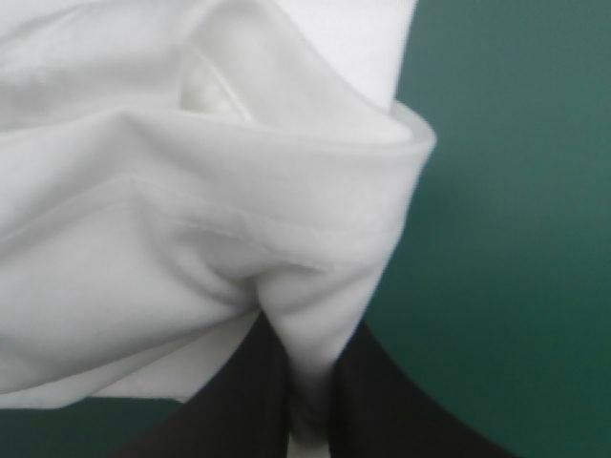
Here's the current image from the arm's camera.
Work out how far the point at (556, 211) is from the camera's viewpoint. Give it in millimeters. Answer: It's roughly 159 mm from the lens.
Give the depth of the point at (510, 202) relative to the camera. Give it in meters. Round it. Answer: Maybe 0.16 m.
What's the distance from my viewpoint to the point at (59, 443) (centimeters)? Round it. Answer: 19 cm, roughly.
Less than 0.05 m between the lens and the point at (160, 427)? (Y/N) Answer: N
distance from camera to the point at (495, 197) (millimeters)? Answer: About 158 mm from the camera.
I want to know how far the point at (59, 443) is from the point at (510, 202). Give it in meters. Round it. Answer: About 0.19 m, straight-line.
